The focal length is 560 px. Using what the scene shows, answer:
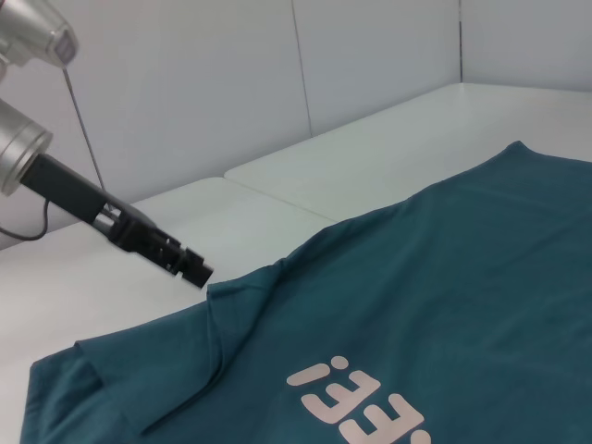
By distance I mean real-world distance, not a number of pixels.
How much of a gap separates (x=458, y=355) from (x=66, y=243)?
1.878 ft

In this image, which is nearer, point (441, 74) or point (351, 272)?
point (351, 272)

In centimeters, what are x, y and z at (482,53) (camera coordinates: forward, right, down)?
(114.8, 36.7, -34.9)

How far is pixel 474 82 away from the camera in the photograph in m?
1.187

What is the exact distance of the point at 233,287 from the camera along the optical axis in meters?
0.541

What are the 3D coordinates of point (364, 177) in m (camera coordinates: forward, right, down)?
(0.808, 0.091, -0.069)

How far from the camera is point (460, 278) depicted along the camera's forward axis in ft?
1.693

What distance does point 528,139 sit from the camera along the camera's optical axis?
83.1cm

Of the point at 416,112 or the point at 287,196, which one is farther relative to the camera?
the point at 416,112

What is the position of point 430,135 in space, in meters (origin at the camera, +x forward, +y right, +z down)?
(0.930, 0.213, -0.148)

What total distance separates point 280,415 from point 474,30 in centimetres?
98.6

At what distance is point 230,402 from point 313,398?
0.203 ft

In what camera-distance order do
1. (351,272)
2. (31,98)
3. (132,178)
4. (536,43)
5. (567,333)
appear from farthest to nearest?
(536,43) > (132,178) > (31,98) > (351,272) > (567,333)

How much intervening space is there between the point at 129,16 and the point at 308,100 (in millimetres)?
347

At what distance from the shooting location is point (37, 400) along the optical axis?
1.487 ft

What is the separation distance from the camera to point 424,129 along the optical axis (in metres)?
0.963

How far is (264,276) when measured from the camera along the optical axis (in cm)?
56.8

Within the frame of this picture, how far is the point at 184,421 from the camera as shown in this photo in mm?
408

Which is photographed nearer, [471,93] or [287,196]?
[287,196]

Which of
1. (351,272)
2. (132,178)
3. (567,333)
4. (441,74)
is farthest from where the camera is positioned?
(441,74)

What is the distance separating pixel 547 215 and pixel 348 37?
0.579 m

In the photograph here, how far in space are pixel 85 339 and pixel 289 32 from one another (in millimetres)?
641

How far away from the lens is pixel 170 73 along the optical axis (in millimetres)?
878
